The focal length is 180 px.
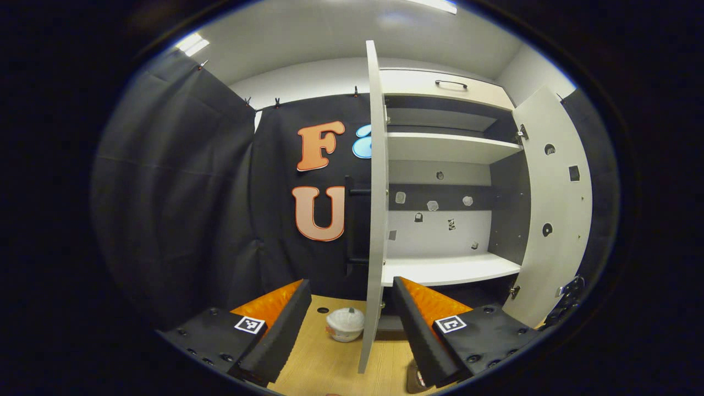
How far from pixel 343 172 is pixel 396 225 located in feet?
1.27

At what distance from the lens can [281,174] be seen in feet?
3.00

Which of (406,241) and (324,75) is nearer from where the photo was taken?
(406,241)

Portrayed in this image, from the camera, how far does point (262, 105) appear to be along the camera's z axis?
1.08 metres

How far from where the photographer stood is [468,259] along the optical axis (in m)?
0.53

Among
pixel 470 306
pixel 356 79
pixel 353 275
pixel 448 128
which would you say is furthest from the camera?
pixel 356 79

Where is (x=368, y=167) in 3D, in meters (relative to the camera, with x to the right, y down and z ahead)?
(0.084, -0.180, 0.826)

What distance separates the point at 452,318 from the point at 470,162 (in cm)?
76.1

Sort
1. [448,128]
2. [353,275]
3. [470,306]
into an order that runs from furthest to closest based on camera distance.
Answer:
[353,275] → [448,128] → [470,306]

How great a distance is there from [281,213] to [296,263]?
1.043 feet

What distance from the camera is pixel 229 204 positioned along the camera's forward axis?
718mm

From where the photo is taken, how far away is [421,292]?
11.0 cm

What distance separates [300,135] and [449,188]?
0.84m

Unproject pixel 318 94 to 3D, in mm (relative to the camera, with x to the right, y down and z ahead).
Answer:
(-230, -854, 1019)

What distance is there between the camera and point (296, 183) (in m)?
0.89

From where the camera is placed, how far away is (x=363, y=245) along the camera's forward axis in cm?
80.2

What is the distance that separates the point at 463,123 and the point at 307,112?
89.7cm

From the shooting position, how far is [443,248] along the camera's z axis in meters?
0.65

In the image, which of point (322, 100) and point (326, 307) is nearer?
point (326, 307)

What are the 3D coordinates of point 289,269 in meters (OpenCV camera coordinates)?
(-0.350, 0.442, 0.876)

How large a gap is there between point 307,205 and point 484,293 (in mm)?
958

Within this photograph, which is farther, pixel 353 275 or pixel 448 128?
pixel 353 275

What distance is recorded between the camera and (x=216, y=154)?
0.66 meters
